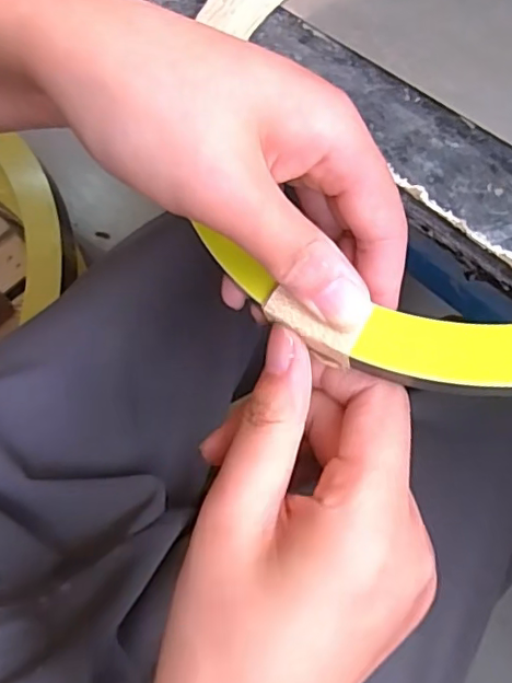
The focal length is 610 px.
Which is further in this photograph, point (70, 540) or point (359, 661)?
point (70, 540)

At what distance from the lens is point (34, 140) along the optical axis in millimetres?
1026

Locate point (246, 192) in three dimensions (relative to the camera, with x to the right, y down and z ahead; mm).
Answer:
(-2, -42, 162)

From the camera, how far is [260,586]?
185 mm

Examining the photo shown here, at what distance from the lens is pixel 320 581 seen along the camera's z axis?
179mm

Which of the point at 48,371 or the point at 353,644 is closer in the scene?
the point at 353,644

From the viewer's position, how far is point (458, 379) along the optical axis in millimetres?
180

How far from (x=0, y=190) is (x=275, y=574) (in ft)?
2.856

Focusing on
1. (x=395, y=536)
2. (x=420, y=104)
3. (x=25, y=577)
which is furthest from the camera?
(x=25, y=577)

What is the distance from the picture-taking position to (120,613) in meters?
0.346

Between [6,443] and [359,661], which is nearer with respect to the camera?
[359,661]

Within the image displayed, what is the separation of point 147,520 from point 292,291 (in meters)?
0.264

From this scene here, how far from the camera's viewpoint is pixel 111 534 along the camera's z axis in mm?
396

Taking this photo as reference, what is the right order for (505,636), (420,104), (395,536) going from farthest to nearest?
(505,636) > (420,104) > (395,536)

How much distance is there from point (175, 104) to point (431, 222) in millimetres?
108

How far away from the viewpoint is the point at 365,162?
174 millimetres

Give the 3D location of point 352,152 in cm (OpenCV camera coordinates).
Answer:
(2.8, -5.6, 16.9)

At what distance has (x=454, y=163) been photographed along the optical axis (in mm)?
217

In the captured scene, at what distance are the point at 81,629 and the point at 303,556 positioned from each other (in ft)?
0.623

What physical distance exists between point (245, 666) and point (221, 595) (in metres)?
0.017

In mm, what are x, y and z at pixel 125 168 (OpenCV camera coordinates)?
(-36, -49, 164)

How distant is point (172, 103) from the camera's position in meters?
0.154

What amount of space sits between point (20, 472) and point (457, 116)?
321mm
